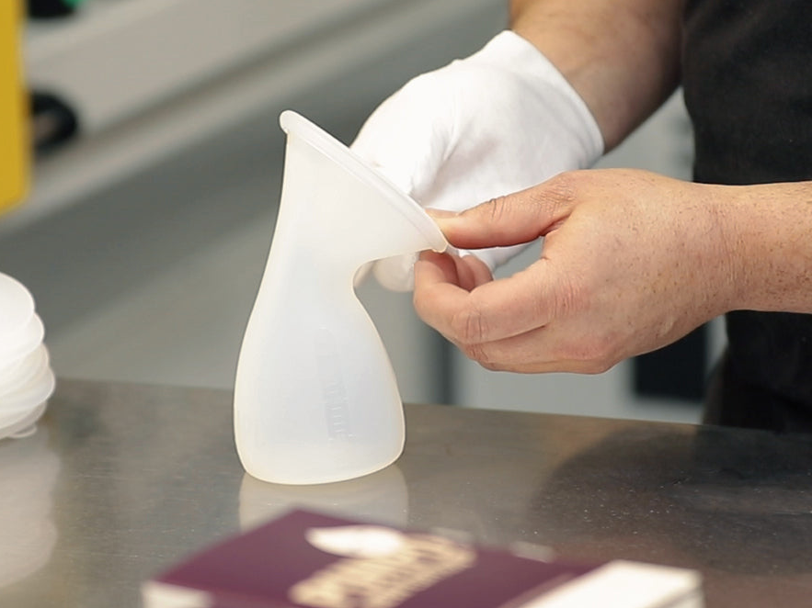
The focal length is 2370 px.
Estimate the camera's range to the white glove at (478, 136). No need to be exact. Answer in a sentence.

The white glove at (478, 136) is at a depth of 33 inches.

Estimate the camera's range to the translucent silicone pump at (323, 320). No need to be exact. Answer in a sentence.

The translucent silicone pump at (323, 320) is at a depth of 30 inches.

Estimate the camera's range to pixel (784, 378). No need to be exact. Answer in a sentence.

Pixel (784, 378) is at a depth of 34 inches.

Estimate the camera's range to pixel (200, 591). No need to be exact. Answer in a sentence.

Pixel (200, 591) is at a depth of 23 inches.

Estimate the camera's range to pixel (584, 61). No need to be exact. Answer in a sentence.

Pixel (584, 61) is at a depth of 35 inches.

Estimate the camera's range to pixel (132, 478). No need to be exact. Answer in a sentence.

Pixel (132, 478) is at a depth of 30 inches.

